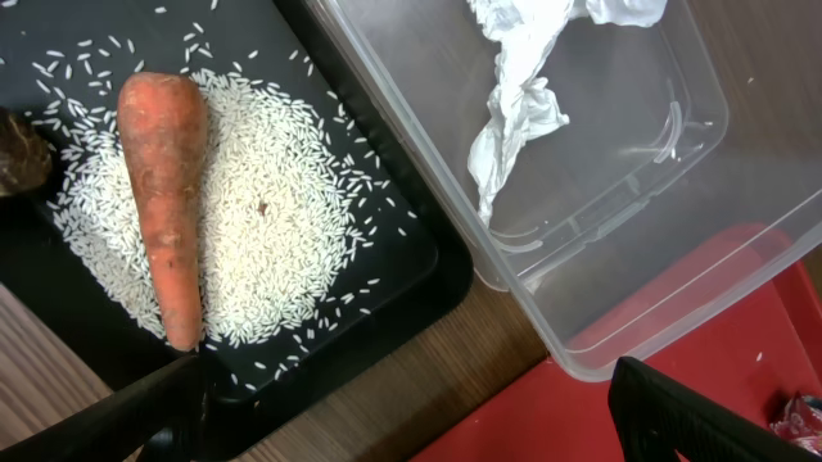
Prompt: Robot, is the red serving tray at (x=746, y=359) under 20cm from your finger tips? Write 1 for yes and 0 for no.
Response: 0

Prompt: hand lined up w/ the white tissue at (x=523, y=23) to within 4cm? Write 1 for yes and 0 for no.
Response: 0

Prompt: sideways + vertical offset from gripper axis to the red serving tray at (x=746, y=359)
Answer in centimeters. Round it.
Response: 25cm to the right, 15cm down

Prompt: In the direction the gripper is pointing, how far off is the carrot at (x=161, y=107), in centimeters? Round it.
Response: 12cm

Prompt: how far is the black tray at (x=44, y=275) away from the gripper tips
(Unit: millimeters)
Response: 226mm

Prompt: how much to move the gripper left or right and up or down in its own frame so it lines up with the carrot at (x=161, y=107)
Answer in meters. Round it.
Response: 0.11m to the left, 0.04m up

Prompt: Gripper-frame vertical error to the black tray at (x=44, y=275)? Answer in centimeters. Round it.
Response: 4cm down

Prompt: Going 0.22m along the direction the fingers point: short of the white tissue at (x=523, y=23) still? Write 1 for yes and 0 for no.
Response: 0

